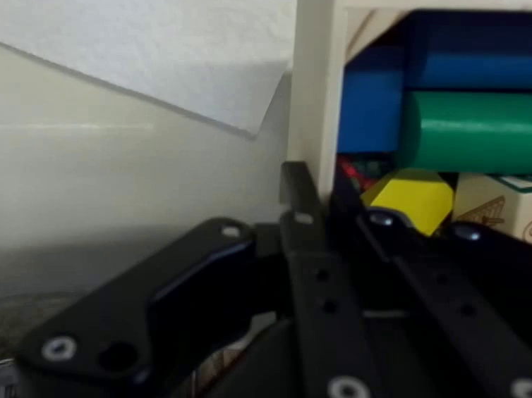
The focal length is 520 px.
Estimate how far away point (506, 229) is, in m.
0.174
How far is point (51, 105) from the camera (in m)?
0.274
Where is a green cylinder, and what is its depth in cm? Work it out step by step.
Location: (502, 134)
Edge pixels: (496, 173), (498, 93)
Apparent span = sqrt((498 - 496)^2 + (173 - 93)^2) = 80 px
True span: about 2.7 cm
Depth = focal length * true span / apparent span = 520 * 2.7 / 80 = 17.6 cm
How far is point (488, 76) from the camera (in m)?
0.166
